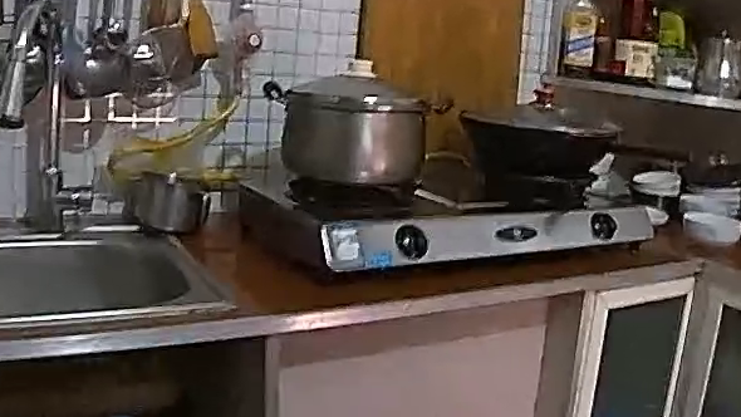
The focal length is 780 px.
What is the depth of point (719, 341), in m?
1.522
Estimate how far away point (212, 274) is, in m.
1.098
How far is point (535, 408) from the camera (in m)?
1.424
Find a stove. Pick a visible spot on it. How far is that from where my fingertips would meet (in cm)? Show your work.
Where the fingertips would meet: at (471, 409), depth: about 13.1 cm
Stove: at (448, 219), depth: about 122.4 cm
Forward = object depth - fingertip depth = 122.4 - 13.1 = 109.3 cm
Right of the fingertips: about -3.8 cm
Down from the fingertips: about -1.5 cm
Straight-line distance = sqrt(forward^2 + right^2 + down^2) = sqrt(109.3^2 + (-3.8)^2 + (-1.5)^2) = 109.4 cm
